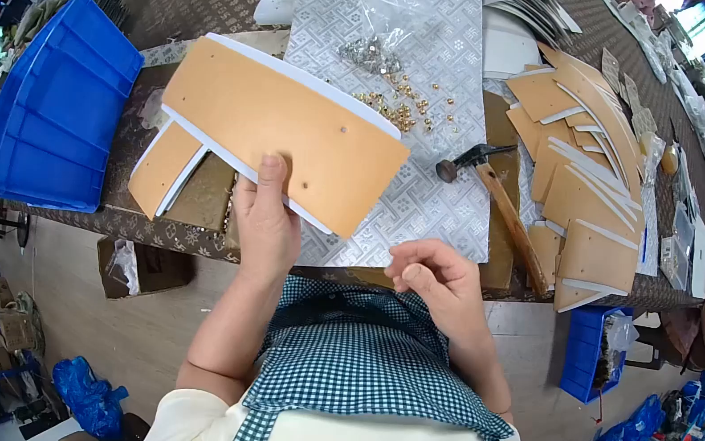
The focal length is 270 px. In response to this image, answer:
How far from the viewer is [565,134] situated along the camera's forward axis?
1.162 ft

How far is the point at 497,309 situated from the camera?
1.079m

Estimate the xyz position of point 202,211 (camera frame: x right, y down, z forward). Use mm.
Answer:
(-216, -14, 350)

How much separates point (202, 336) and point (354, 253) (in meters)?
0.219

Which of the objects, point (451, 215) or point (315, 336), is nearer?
point (315, 336)

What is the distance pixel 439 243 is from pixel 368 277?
0.409ft

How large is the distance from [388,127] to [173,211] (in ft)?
1.101

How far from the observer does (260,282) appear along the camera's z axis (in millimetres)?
244

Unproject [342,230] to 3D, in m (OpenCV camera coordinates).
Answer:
(-0.009, 0.009, 0.240)

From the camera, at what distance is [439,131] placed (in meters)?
0.367

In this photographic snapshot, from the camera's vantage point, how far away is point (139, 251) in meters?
0.852

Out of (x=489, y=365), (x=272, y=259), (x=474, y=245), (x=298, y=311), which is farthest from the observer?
(x=298, y=311)

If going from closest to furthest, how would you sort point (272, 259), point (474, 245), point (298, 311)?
1. point (272, 259)
2. point (474, 245)
3. point (298, 311)

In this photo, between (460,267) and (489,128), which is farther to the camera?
(489,128)

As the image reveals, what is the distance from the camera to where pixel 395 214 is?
13.73 inches

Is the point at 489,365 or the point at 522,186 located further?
the point at 522,186

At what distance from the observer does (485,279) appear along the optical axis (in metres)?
0.346

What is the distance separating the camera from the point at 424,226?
34.8 cm

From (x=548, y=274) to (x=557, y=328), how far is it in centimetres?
116.0

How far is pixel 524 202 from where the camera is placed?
0.371m

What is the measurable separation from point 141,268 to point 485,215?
113.9 cm

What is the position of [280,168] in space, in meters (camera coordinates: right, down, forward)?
(-0.060, -0.044, 0.219)

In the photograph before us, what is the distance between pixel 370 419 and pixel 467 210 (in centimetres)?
28.7
